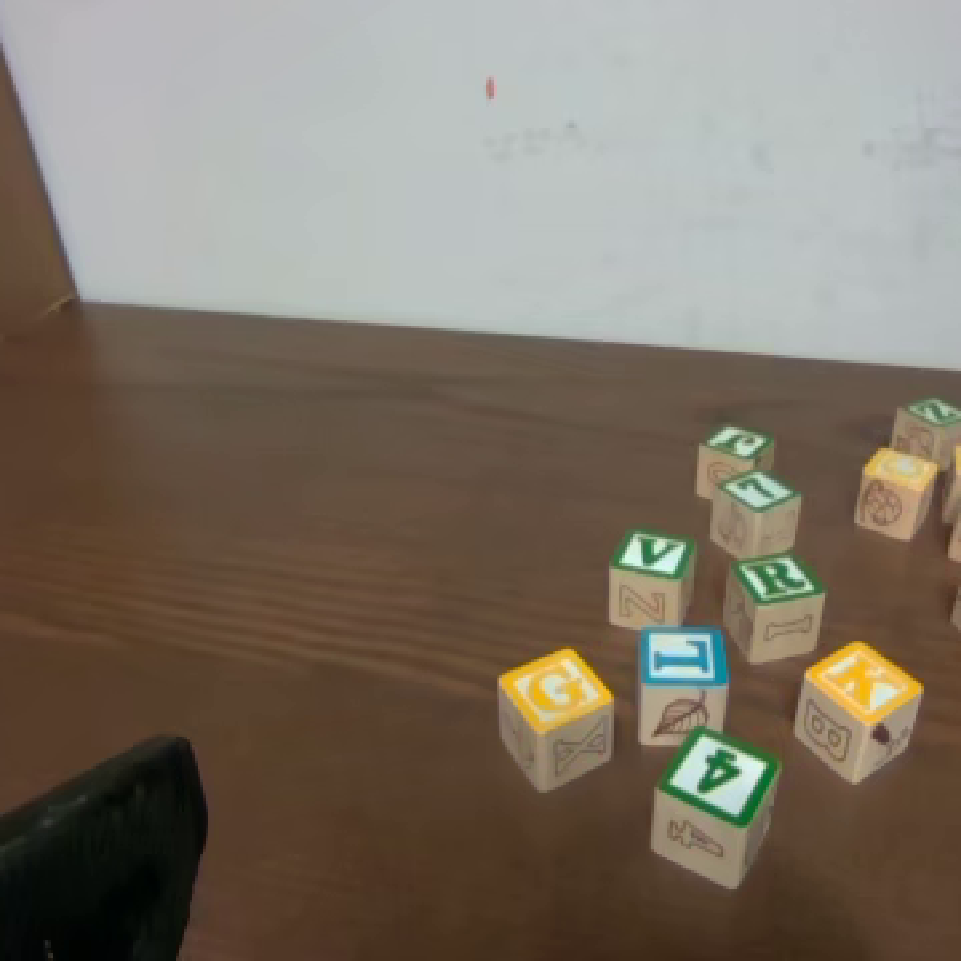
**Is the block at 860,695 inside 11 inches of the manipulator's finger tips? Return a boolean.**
True

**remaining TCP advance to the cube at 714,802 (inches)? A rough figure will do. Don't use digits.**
Five inches.

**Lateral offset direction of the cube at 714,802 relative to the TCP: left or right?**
Right.

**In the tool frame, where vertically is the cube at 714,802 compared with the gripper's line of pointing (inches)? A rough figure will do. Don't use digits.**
Down by five inches.

